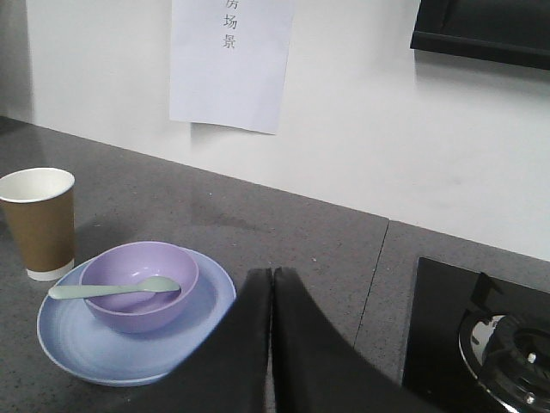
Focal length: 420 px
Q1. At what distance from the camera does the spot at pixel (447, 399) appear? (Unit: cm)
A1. Roughly 45.1 centimetres.

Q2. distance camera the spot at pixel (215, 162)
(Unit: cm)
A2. It's about 87.2 centimetres away.

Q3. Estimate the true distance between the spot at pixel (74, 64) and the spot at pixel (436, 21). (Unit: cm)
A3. 72.4 centimetres

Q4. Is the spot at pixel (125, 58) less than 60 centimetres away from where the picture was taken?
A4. No.

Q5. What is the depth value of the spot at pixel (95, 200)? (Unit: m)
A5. Approximately 0.742 metres.

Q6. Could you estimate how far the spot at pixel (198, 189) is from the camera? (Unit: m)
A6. Around 0.810 metres.

